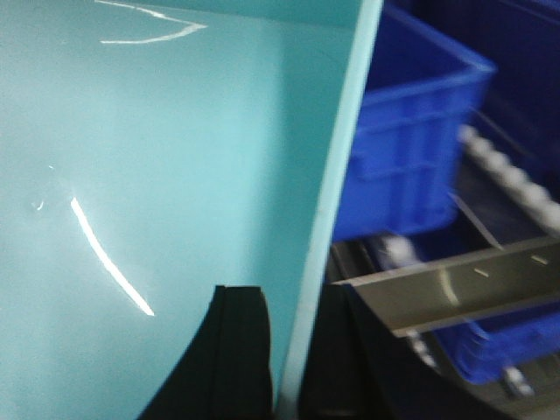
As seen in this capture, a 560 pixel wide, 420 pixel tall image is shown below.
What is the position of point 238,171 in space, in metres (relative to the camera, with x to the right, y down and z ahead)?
(-0.020, -0.012, 0.205)

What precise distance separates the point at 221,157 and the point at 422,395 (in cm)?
15.5

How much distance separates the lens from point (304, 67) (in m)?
0.217

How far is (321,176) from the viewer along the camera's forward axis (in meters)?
0.203

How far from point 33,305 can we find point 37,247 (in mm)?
26

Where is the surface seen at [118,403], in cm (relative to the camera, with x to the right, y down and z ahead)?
(-6.6, 8.6, 18.0)

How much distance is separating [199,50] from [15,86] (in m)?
0.093

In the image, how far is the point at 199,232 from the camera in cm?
19.8

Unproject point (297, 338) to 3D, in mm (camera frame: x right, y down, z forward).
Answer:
(4, 32, 96)

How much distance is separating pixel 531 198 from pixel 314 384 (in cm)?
50.7

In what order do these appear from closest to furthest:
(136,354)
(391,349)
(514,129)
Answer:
1. (391,349)
2. (136,354)
3. (514,129)

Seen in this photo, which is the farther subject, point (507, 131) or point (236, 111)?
point (507, 131)

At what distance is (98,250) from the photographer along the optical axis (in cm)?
19.9

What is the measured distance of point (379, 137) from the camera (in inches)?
15.16

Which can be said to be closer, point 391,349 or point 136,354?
point 391,349

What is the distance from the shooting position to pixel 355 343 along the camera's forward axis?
0.088 metres

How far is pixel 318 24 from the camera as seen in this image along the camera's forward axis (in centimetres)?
21.9

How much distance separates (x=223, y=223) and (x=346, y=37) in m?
0.113

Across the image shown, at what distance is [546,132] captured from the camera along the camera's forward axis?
511 mm

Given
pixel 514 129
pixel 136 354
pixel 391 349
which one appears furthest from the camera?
pixel 514 129

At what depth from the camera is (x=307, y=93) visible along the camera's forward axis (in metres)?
0.216

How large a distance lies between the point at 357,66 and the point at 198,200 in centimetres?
9.8
